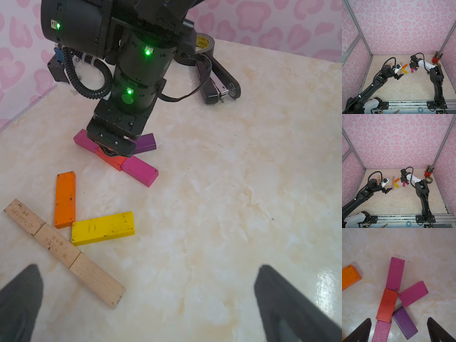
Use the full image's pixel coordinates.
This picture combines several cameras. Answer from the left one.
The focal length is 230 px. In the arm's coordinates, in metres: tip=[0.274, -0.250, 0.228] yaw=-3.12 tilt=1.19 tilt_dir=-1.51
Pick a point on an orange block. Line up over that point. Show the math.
Orange block: pixel (65, 198)
Going straight down, the gripper lands at: (167, 328)
Gap right in the image ≈ -0.153 m
Gap up in the image ≈ 0.158 m
Image right, in the arm's axes = (cos(yaw), sin(yaw)) = (cos(-3.12), sin(-3.12)) = (-1.000, -0.022)
Image up, in the arm's axes = (-sin(yaw), cos(yaw)) = (0.022, -1.000)
Move = gap right × image right + gap up × image up = -0.153 × (-1.000, -0.022) + 0.158 × (0.022, -1.000) = (0.156, -0.155) m
Goal = tip + move = (0.274, -0.250) + (0.156, -0.155) = (0.430, -0.405) m
Length of the move = √(0.156² + (-0.155)²) = 0.220 m
Already lined up (within 0.02 m)? 0.220 ≥ 0.02, so no
